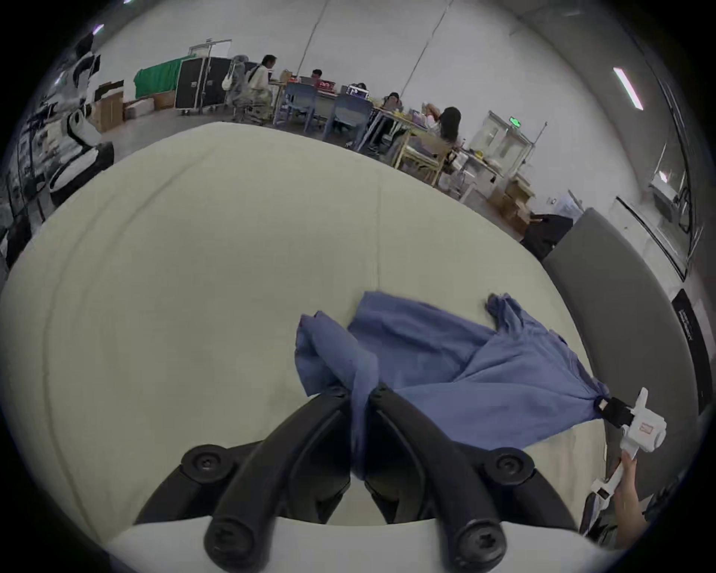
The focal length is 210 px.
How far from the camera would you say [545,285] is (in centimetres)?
73.8

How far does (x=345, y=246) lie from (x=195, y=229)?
0.254 metres

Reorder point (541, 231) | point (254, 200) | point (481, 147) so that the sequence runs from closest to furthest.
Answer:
point (254, 200)
point (541, 231)
point (481, 147)

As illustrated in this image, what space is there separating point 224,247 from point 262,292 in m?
0.098

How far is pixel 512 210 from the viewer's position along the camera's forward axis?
4001 mm

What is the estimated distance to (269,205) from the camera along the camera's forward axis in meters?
0.360

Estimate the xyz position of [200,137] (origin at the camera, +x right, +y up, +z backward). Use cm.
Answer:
(-58.8, 55.7, -50.9)

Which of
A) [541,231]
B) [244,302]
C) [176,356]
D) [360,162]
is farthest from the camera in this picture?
[541,231]

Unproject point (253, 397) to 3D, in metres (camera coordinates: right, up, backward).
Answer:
(-0.099, -0.104, -0.168)

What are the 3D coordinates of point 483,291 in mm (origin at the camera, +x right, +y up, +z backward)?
(294, -9, -443)

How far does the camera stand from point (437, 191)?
880 mm

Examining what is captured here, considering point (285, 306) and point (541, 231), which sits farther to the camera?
point (541, 231)

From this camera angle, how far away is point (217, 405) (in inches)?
5.83

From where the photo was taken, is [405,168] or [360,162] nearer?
[360,162]

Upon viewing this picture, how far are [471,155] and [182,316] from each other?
121.77 inches

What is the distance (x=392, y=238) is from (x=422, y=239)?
0.095 meters

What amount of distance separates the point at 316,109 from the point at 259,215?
314.8cm

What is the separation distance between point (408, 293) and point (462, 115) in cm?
586.7

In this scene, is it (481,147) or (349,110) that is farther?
(481,147)

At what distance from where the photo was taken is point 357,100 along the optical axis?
1.891 meters

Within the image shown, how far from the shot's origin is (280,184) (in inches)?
16.69

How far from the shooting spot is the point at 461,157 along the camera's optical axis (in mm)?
3082

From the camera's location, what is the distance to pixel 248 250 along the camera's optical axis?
275mm
